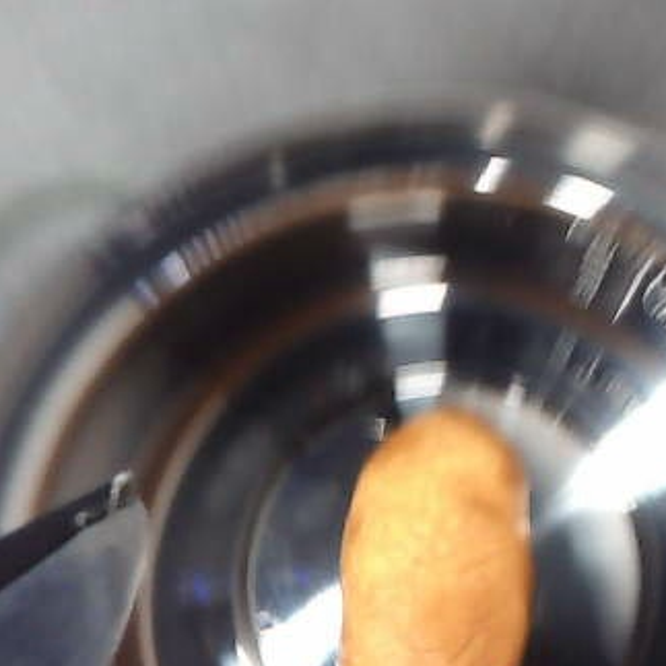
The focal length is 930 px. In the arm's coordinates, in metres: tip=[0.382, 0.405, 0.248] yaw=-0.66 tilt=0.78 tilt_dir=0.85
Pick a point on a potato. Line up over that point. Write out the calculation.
Potato: at (436, 603)
Spot straight below the gripper: (440, 596)
Offset right in the picture ≈ -0.001 m
Offset up in the picture ≈ -0.002 m
Picture right, in the arm's axes = (cos(yaw), sin(yaw)) = (cos(-0.66), sin(-0.66)) = (0.790, -0.613)
Picture up, in the arm's axes = (-sin(yaw), cos(yaw)) = (0.613, 0.790)
Move = offset right · picture right + offset up · picture up = -0.001 · (0.790, -0.613) + (-0.002) · (0.613, 0.790) = (-0.002, -0.001) m
Goal = tip + move = (0.382, 0.405) + (-0.002, -0.001) = (0.380, 0.404) m
Distance to move = √((-0.002)² + (-0.001)²) = 0.002 m
Lined up before moving (within 0.02 m)? 0.002 < 0.02, so yes
